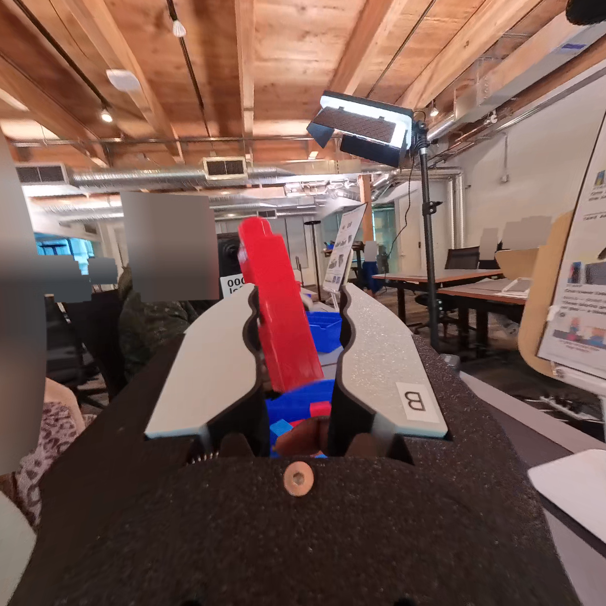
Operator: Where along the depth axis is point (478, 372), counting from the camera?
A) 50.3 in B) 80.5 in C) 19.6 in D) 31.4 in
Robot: B
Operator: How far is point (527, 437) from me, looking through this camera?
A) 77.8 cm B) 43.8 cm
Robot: B
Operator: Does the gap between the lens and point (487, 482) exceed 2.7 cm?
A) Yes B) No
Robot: A
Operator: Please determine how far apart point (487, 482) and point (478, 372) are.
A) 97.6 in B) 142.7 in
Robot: A
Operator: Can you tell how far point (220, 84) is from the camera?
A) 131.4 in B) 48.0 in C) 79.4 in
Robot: A
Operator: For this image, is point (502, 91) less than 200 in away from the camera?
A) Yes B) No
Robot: A
